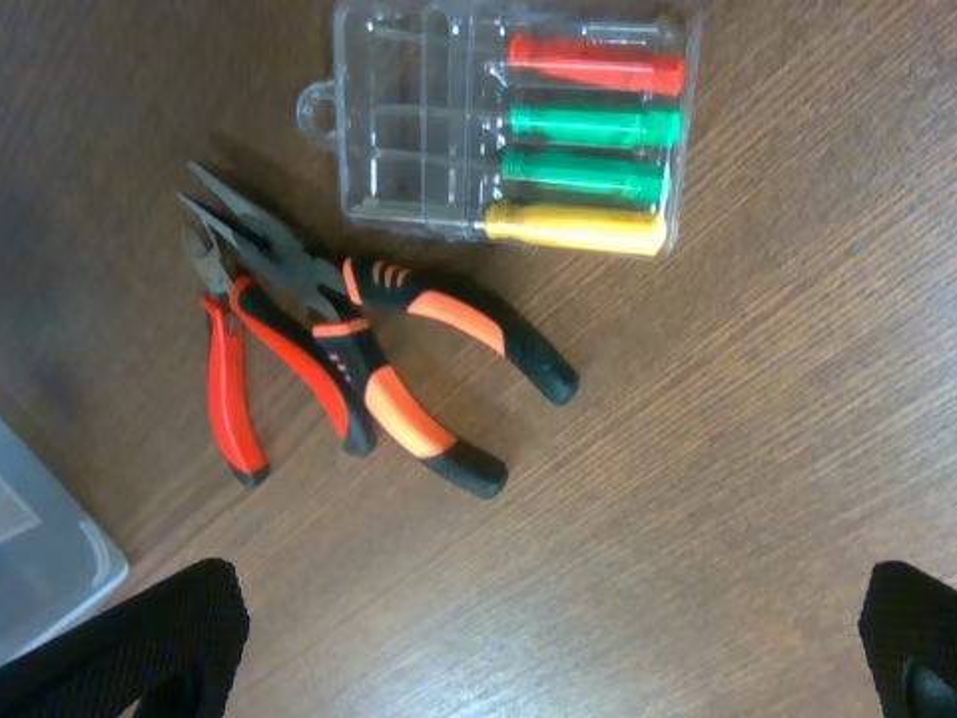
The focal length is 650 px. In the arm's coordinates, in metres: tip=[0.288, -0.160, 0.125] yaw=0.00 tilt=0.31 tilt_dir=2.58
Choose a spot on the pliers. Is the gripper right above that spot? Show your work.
Pliers: pixel (349, 286)
Spot straight below the gripper: (656, 358)
Offset right in the picture ≈ -0.107 m
Offset up in the picture ≈ 0.023 m
Picture right, in the arm's axes = (cos(yaw), sin(yaw)) = (cos(0.00), sin(0.00)) = (1.000, 0.000)
Picture up, in the arm's axes = (-sin(yaw), cos(yaw)) = (0.000, 1.000)
Move = offset right × picture right + offset up × picture up = -0.107 × (1.000, 0.000) + 0.023 × (0.000, 1.000) = (-0.107, 0.023) m
Target = tip + move = (0.288, -0.160) + (-0.107, 0.023) = (0.181, -0.137) m
Length of the move = √((-0.107)² + 0.023²) = 0.109 m
Lined up (within 0.02 m)? 0.109 ≥ 0.02, so no
